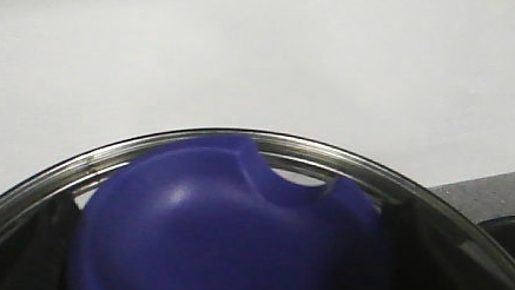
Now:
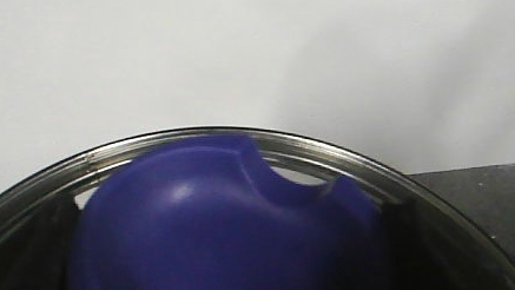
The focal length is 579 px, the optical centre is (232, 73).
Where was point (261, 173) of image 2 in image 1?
moved
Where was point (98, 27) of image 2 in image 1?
[11, 79]
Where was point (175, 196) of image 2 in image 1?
moved
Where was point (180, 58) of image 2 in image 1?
[99, 104]
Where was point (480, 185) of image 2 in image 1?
hidden
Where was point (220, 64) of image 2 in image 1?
[140, 108]
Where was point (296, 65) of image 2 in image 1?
[215, 105]
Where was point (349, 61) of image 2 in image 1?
[266, 99]
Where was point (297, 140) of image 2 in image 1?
moved
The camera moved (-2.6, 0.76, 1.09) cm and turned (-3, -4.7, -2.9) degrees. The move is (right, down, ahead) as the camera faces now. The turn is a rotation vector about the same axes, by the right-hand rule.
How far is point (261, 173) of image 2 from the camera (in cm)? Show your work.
Same point in image 1: it moved, so can't triangulate
Depth: about 12.5 cm
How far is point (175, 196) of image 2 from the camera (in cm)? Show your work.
Same point in image 1: it moved, so can't triangulate
Depth: about 11.9 cm
